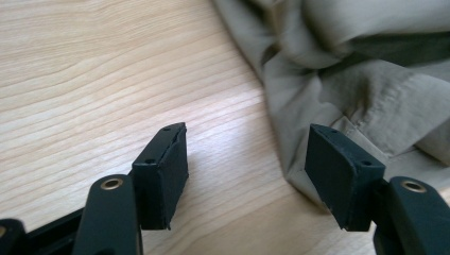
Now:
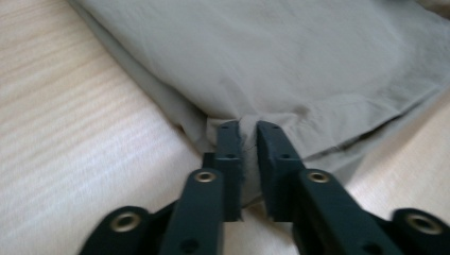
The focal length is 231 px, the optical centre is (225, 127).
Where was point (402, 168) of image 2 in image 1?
out of view
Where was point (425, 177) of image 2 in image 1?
out of view
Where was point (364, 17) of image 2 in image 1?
out of view
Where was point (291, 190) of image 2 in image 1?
on the gripper
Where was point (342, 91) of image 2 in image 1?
out of view
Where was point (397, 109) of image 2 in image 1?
out of view
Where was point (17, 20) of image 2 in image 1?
out of view
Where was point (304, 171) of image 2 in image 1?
on the gripper
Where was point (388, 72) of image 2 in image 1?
out of view
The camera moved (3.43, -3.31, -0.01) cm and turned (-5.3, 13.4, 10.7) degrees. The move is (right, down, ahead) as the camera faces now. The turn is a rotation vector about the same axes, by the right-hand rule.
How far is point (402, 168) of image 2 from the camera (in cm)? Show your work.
In image 1: out of view, so can't triangulate
Depth ≈ 14.4 cm
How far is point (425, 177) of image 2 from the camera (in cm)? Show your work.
In image 1: out of view, so can't triangulate
Depth ≈ 14.3 cm
